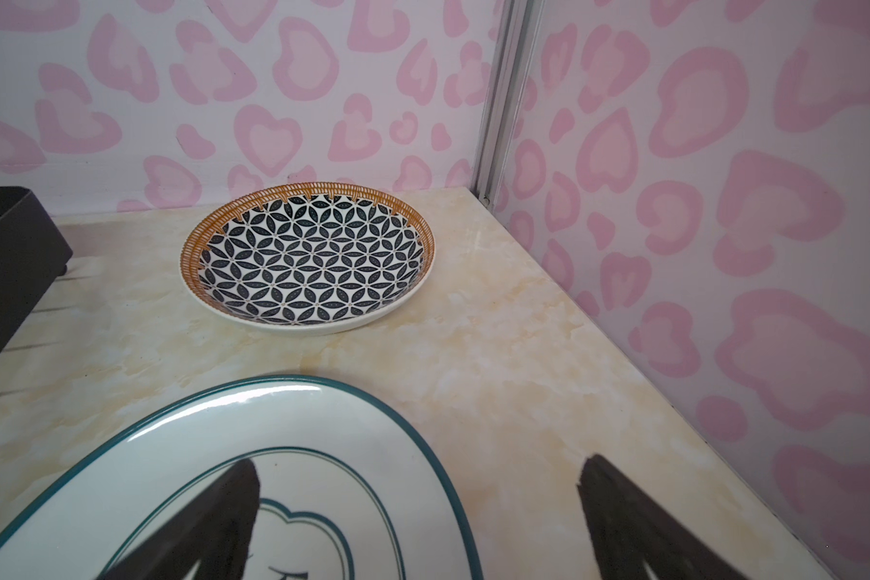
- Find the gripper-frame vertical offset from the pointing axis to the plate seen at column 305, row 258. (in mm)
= down 22
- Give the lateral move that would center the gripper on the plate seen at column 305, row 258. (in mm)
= left 106
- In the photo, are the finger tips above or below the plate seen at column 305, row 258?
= below
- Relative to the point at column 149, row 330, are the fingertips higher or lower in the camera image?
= lower
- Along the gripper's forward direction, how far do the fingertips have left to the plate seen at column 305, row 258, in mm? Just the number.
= 221
